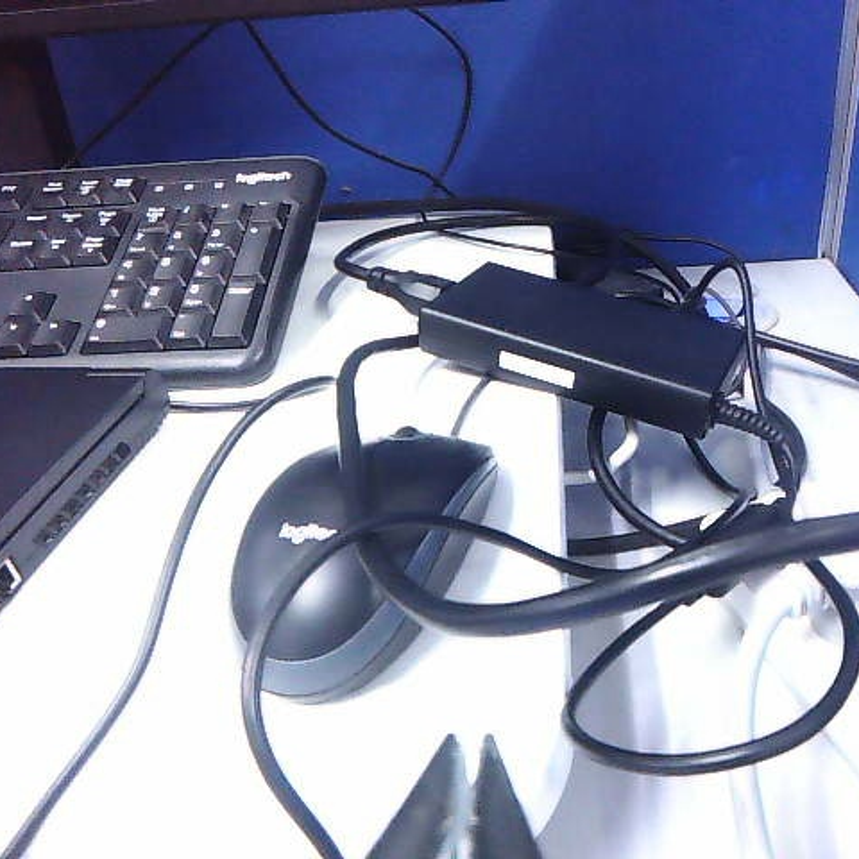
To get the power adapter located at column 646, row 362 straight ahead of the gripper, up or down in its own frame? Down.
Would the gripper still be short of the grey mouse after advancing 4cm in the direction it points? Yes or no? Yes.
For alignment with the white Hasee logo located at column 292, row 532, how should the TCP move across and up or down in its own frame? 5.9cm left and 5.4cm down.
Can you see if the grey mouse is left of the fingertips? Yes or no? Yes.
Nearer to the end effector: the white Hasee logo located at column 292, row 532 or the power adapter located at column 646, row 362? The white Hasee logo.
